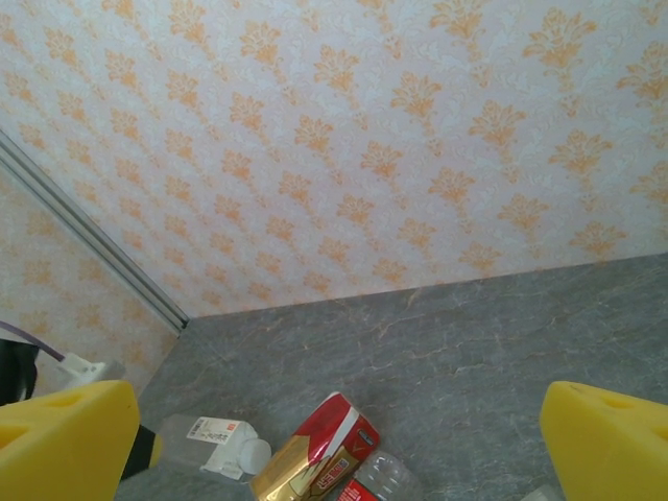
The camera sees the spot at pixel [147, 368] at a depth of 897 mm.
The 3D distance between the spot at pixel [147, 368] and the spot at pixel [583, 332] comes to 844 mm.
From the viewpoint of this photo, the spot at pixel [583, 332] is 455 mm away.
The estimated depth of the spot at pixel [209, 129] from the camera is 578 mm.
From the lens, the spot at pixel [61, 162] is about 731 mm away.
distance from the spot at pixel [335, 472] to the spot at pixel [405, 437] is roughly 88 mm
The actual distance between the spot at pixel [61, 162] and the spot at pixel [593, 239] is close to 861 mm.
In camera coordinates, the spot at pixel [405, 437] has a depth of 464 mm.
